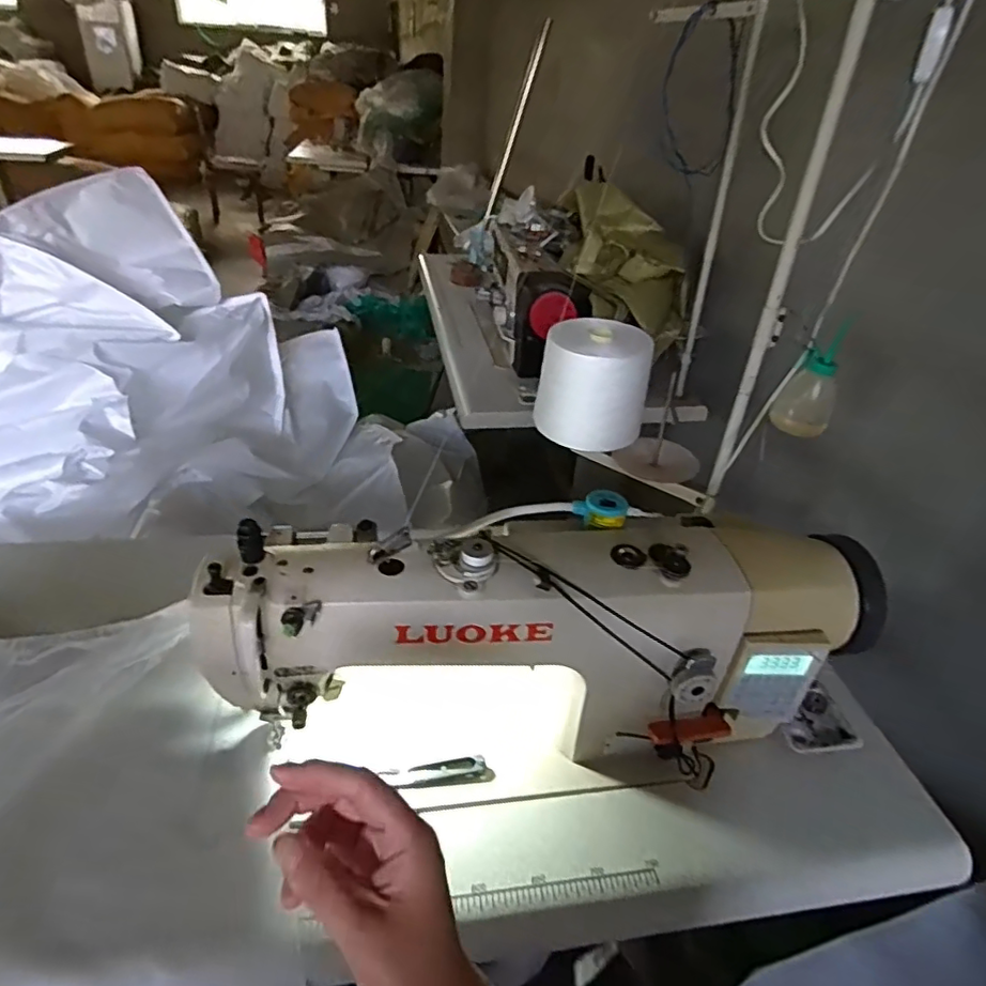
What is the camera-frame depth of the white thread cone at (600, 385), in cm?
91.5
